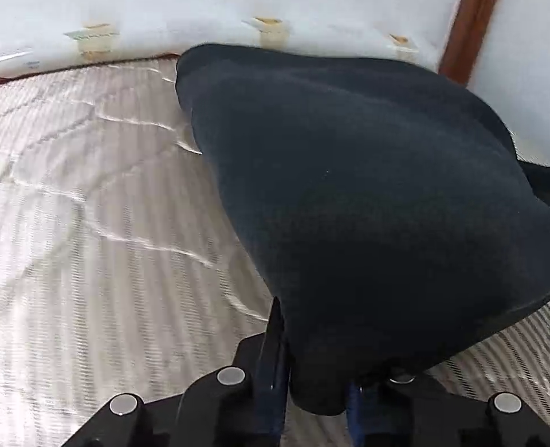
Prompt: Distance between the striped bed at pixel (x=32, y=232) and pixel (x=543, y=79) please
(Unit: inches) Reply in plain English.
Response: Straight-line distance, the striped bed at pixel (x=32, y=232) to pixel (x=543, y=79): 28.8 inches.

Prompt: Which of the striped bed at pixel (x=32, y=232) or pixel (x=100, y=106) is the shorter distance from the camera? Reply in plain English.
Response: Measured from the camera, the closer of the striped bed at pixel (x=32, y=232) and pixel (x=100, y=106) is the striped bed at pixel (x=32, y=232).

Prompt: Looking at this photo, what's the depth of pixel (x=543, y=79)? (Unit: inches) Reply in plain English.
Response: Pixel (x=543, y=79) is at a depth of 17.9 inches.

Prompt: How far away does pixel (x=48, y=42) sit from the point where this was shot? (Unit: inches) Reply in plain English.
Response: Pixel (x=48, y=42) is at a depth of 14.2 inches.

